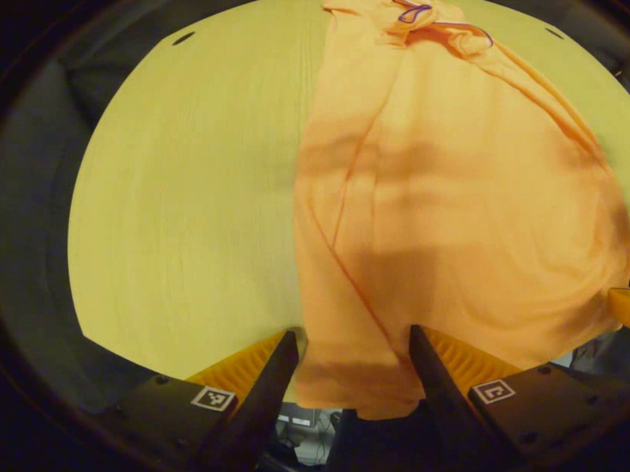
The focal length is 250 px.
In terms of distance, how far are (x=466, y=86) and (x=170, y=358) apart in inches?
17.62

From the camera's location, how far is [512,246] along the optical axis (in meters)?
0.16

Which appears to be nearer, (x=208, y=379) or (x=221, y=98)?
(x=208, y=379)

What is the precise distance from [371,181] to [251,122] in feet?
0.43

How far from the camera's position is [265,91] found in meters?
0.20

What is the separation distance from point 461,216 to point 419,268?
5.8cm

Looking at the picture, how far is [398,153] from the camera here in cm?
17.5

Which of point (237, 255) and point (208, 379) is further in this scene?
point (237, 255)

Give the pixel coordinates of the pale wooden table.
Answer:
[189,200]

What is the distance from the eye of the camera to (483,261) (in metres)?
0.16

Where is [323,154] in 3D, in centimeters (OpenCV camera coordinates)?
(0.5, -7.3, 18.3)

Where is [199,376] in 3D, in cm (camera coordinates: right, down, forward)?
(-6.0, 7.8, 9.2)

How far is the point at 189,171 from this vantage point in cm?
20.5

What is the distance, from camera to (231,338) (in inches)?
7.26

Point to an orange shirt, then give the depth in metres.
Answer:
(456, 200), 0.165 metres

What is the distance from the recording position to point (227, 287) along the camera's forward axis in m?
0.19

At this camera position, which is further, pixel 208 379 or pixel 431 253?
pixel 431 253

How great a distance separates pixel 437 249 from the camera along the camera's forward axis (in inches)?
6.46

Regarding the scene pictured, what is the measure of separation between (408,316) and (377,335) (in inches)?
1.10
